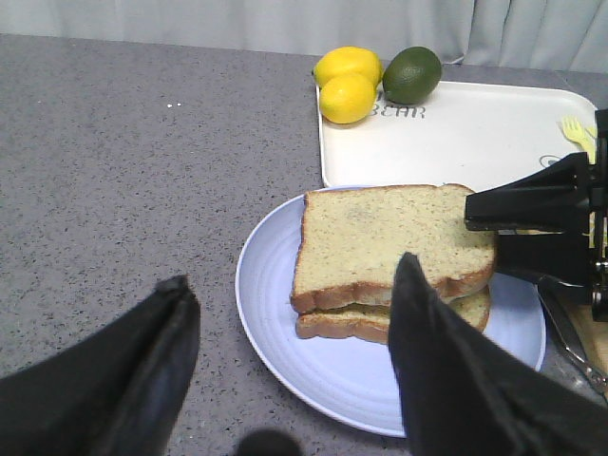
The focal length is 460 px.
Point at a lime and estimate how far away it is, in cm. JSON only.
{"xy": [412, 75], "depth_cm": 57.6}
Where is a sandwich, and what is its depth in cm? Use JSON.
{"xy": [370, 325], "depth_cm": 32.7}
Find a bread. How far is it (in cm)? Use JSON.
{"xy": [384, 237], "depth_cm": 34.4}
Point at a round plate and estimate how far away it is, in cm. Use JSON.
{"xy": [285, 313], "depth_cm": 34.4}
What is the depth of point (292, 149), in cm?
51.9
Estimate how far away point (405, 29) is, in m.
0.703
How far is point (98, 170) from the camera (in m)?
0.463
